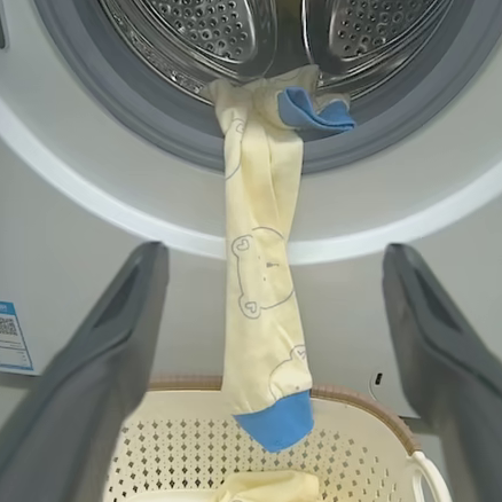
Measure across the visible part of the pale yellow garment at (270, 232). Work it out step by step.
True size: about 24.9 cm
Edge pixels: (263, 80), (278, 399)
Size in pixels = sqrt((278 - 263)^2 + (399 - 80)^2) = 319 px
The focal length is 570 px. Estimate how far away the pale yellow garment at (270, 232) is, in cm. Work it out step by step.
Distance = focal length * true size / size in pixels = 570 * 24.9 / 319 = 44.5 cm
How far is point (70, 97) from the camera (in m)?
0.420
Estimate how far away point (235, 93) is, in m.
0.438
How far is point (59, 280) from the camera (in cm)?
50.5
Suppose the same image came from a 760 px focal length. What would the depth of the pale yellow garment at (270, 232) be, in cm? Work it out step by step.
Distance = focal length * true size / size in pixels = 760 * 24.9 / 319 = 59.3 cm
